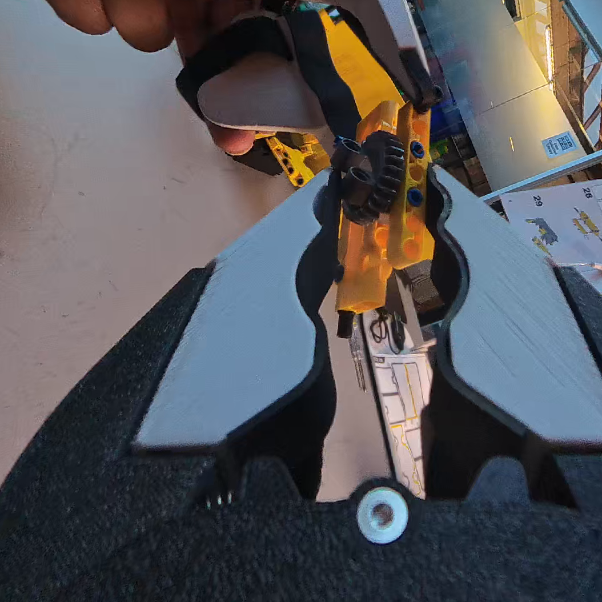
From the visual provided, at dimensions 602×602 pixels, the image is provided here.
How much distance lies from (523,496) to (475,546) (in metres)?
0.011

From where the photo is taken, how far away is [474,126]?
4.255 m

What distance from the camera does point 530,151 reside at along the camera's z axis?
388.7 cm

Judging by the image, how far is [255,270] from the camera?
0.097 metres

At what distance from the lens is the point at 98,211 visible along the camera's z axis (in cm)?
22.0

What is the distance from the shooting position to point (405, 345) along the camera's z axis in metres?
0.548

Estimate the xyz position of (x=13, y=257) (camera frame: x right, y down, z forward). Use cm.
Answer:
(-9.7, -1.9, 18.3)

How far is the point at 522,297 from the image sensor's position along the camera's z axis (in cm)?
8.2

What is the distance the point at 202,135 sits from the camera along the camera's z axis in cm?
31.2

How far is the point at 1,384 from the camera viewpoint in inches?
6.69

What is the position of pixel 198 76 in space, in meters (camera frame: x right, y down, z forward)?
(-0.039, -0.090, 0.179)

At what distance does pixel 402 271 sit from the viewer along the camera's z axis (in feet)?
2.251

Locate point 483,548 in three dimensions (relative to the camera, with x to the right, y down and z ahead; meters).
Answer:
(0.020, 0.026, 0.052)
